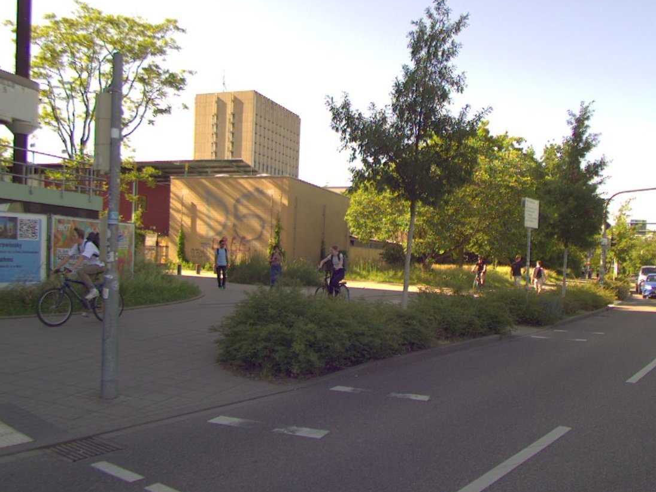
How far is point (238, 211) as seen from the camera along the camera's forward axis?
120 ft

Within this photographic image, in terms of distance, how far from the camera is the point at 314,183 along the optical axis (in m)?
39.0

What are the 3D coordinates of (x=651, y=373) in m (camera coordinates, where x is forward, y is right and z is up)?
(8.51, 4.71, -1.78)

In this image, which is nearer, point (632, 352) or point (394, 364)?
point (394, 364)

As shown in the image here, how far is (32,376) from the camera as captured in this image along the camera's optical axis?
6.77 m

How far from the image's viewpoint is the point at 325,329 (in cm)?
804

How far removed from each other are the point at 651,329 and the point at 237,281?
1542 cm

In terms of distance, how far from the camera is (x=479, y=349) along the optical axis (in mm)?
10616

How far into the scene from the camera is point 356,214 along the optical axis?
3139cm

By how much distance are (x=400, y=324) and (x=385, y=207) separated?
69.6 ft

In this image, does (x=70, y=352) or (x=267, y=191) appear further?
(x=267, y=191)

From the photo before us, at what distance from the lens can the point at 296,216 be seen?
36406mm

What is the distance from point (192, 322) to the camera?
458 inches

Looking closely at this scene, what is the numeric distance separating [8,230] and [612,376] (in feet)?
42.0

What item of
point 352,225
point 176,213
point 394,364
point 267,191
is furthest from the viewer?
point 176,213

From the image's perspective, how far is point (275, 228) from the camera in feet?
117

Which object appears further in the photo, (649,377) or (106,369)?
(649,377)

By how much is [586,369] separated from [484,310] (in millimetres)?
3745

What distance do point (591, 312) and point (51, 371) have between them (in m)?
17.6

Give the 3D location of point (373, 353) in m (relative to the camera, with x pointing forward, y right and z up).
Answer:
(8.79, 0.69, -1.54)

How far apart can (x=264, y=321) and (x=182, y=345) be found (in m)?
1.75

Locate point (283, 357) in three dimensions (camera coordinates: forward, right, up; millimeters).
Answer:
(7621, -567, -1377)

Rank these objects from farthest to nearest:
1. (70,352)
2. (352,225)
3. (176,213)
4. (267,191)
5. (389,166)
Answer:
(176,213) → (267,191) → (352,225) → (389,166) → (70,352)
